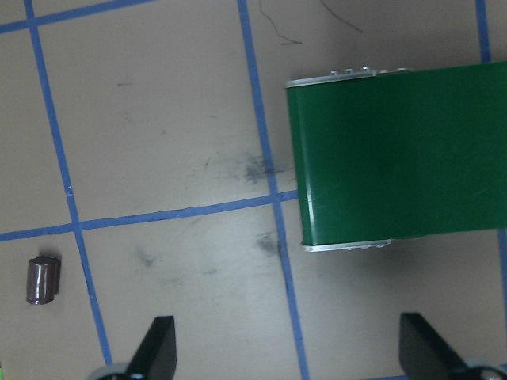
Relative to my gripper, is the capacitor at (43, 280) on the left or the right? left
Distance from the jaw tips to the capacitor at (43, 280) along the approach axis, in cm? 26.5 cm
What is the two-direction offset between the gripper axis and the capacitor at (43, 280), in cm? 26.4 cm to the left, 7.6 cm down
